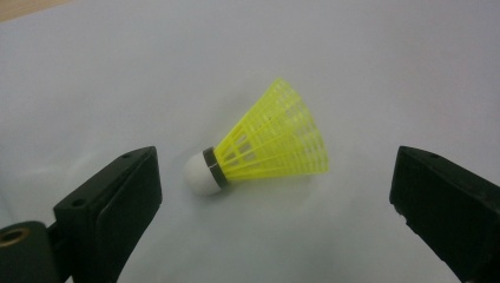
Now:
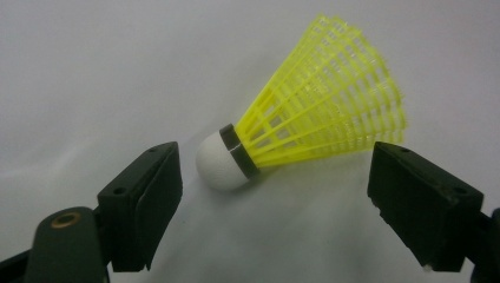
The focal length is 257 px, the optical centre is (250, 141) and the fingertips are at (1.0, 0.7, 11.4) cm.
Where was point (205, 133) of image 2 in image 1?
[192, 152]
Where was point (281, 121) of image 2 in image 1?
[247, 149]
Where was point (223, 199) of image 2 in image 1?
[202, 203]
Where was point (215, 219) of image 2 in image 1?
[194, 217]
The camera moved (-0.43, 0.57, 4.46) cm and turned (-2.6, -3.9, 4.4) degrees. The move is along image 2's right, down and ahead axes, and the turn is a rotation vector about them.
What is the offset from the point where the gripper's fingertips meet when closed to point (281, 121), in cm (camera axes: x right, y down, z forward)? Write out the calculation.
Match in image 1: (247, 149)
Lens distortion: small
Corrected for the turn = (247, 149) rotated by (2.6, 3.9, -4.4) degrees = (265, 137)
Shift in x = 265 - 281 = -16 px
Pixels from centre = 265 - 250 = 15 px
Depth = (focal length · move right - pixels from centre · move ahead) / shift = (257 · (-0.43) - 15 · 4.46) / (-16) = (-110.51 - 66.9) / (-16) = -177.41 / (-16) = 11.1 cm
Right of the camera = (x - centre x) · depth / focal length = (281 - 250) · 11.1 / 257 = 1.3 cm
Down from the camera = (y - centre y) · depth / focal length = (121 - 141) · 11.1 / 257 = -0.9 cm
Offset = (right, down, depth) - fingertips = (1.3, -0.9, 11.1) - (1.0, 0.7, 11.4) = (0.3, -1.6, -0.3) cm
Between the fingers? maybe
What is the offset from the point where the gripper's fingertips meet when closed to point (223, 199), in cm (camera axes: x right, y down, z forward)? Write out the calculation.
Match in image 1: (202, 203)
Lens distortion: small
Corrected for the turn = (202, 203) rotated by (2.6, 3.9, -4.4) degrees = (225, 193)
Shift in y = 193 - 199 = -6 px, too small to triangulate
Depth ≈ 12.4 cm
Right of the camera = (x - centre x) · depth / focal length = (223 - 250) · 12.4 / 257 = -1.3 cm
Down from the camera = (y - centre y) · depth / focal length = (199 - 141) · 12.4 / 257 = 2.8 cm
Offset = (right, down, depth) - fingertips = (-1.3, 2.8, 12.4) - (1.0, 0.7, 11.4) = (-2.3, 2.1, 1.0) cm
Between the fingers? no
